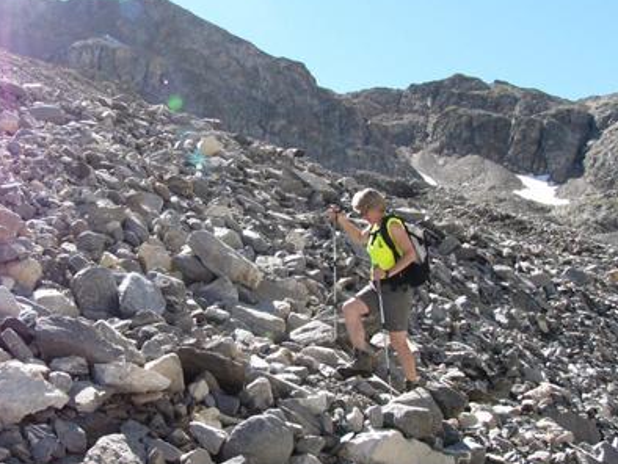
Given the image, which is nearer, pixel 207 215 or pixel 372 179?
pixel 207 215

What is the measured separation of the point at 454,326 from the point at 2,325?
20.5 ft

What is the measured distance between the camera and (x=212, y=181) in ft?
38.5

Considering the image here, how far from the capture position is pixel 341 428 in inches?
217

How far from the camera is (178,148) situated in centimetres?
1327

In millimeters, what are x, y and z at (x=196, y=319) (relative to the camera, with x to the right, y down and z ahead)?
(-1037, 805, 6903)

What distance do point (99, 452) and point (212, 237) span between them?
424 centimetres

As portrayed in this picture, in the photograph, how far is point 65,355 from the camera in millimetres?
5066

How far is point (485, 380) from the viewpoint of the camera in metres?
8.70

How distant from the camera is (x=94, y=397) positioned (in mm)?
4698

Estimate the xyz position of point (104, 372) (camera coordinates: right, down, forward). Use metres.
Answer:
(-1.37, 0.94, 4.94)

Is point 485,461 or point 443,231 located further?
point 443,231

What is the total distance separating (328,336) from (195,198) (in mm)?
4008

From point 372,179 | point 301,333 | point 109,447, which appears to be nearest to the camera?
point 109,447

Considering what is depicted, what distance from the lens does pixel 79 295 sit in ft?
21.2

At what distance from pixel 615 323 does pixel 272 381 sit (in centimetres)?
992

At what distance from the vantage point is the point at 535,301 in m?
13.1

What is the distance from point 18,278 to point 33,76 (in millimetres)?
12834

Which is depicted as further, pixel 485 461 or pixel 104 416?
pixel 485 461

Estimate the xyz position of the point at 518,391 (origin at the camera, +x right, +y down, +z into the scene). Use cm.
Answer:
(235, 180, 869)

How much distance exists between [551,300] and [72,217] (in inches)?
354

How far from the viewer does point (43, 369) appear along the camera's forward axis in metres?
4.75

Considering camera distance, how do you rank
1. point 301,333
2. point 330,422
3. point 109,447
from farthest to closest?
point 301,333 → point 330,422 → point 109,447
